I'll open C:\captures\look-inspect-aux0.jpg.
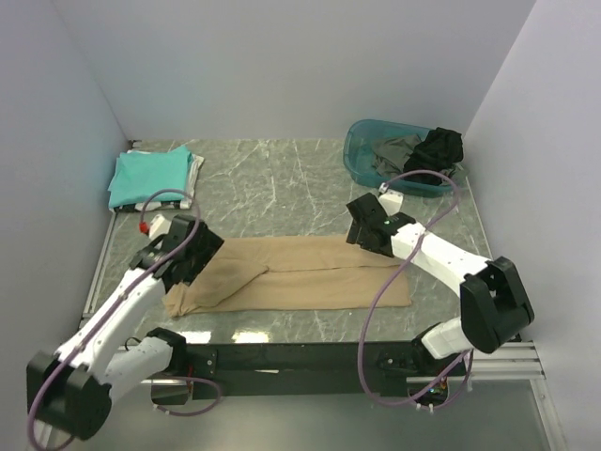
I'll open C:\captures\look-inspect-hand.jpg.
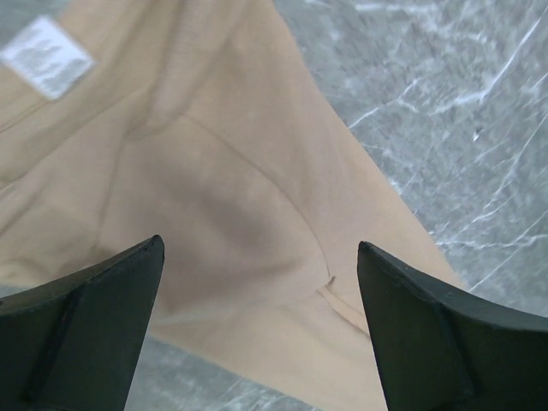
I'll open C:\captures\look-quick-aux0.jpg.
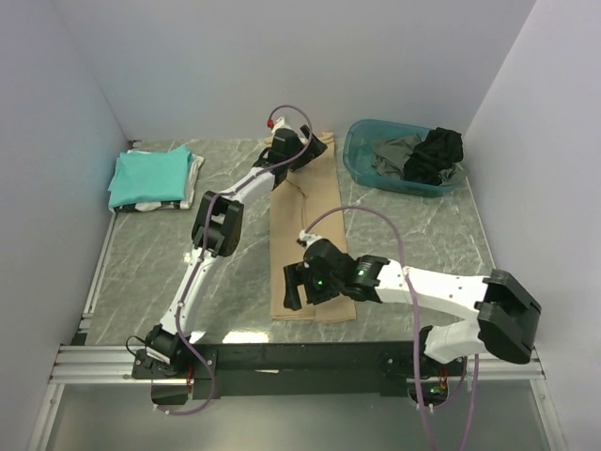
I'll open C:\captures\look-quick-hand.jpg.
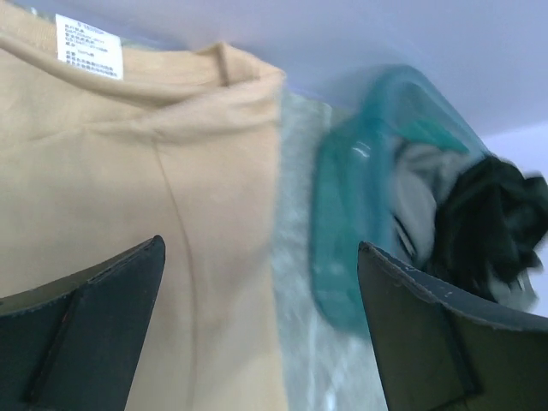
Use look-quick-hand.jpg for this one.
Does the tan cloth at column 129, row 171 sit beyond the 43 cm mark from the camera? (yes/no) No
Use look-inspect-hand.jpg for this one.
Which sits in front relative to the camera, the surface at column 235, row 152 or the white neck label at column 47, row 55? white neck label at column 47, row 55
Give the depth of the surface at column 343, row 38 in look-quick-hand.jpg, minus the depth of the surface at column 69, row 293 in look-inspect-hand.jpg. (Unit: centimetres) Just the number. 14.7
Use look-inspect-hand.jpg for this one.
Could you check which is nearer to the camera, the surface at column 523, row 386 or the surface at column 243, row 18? surface at column 523, row 386
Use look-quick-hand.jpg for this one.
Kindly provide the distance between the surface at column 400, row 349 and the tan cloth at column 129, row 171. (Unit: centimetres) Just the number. 16.2
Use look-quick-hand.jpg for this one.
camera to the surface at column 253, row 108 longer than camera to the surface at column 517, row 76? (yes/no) No
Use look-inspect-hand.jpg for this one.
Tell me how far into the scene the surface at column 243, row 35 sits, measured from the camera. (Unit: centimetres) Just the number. 21.7
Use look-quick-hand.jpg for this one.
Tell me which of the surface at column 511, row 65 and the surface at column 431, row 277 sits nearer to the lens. surface at column 431, row 277
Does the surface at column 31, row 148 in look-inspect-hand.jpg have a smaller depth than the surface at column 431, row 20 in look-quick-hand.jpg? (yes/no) Yes
